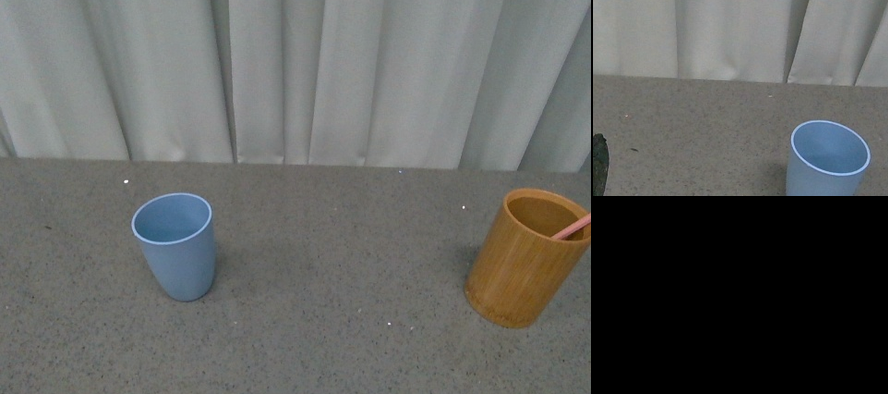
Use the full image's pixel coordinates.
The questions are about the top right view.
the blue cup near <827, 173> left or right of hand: Right.
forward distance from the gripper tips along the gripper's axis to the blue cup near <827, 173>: 17 centimetres.
